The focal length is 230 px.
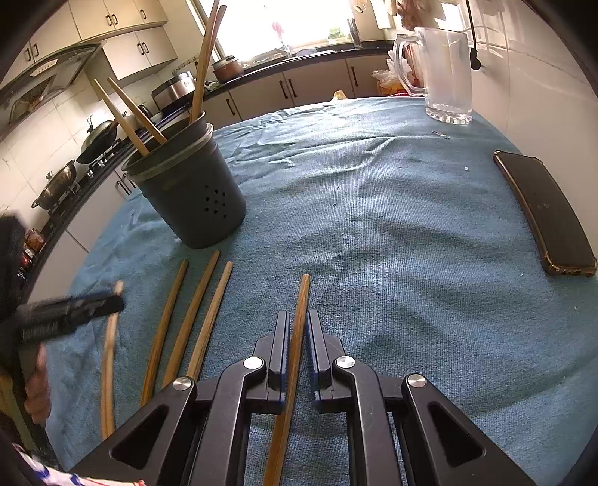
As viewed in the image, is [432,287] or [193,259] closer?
[432,287]

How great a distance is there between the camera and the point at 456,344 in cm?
9.4

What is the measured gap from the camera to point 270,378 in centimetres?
7.4

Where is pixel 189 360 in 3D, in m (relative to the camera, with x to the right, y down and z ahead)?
(-0.071, 0.069, 0.133)

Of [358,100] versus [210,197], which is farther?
[358,100]

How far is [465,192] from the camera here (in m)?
0.152

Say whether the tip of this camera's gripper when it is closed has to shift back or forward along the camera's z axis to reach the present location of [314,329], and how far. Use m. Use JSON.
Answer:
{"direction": "back", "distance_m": 0.026}

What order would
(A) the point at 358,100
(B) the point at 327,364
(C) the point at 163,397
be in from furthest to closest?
(A) the point at 358,100
(B) the point at 327,364
(C) the point at 163,397

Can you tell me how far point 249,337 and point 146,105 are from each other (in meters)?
2.217

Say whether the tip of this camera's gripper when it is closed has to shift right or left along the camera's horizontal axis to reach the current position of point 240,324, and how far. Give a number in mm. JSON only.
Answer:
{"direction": "left", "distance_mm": 36}

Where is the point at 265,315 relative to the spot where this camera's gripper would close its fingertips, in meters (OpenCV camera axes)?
(-0.020, -0.001, 0.011)

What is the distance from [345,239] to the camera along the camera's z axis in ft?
0.520

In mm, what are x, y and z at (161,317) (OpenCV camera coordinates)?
(-110, 49, 163)

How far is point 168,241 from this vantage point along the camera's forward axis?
226 mm

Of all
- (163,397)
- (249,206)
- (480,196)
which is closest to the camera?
(163,397)

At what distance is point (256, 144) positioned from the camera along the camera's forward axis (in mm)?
319

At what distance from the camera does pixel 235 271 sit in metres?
0.171

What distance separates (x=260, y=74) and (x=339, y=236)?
1.388 meters

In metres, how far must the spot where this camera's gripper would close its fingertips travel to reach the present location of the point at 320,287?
0.027

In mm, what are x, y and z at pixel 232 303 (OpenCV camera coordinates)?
(-43, 31, 153)

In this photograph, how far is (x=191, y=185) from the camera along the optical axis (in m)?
0.153

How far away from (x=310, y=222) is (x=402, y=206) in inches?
2.96

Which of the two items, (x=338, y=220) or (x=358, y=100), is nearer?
(x=338, y=220)

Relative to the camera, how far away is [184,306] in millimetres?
164

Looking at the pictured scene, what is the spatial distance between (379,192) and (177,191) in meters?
0.160

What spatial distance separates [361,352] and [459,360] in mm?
56

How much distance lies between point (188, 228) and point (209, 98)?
1.505 m
